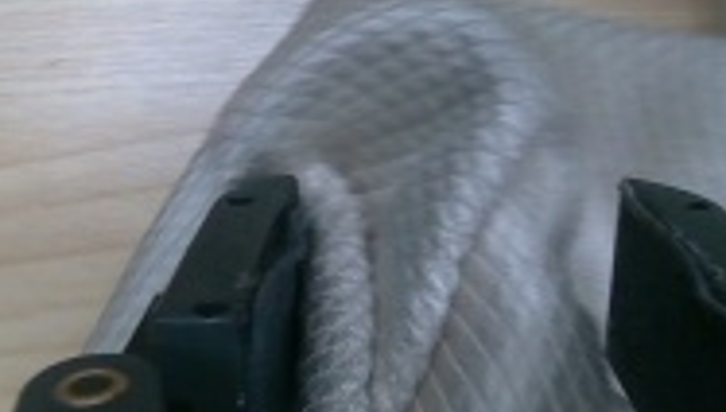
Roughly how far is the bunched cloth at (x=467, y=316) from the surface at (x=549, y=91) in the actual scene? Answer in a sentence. My estimate is 3.3cm.
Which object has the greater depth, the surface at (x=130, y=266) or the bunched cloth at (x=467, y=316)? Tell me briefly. the surface at (x=130, y=266)
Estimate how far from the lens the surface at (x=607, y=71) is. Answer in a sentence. That's 11.8cm.
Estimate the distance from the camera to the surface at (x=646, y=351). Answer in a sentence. That's 9.1cm.
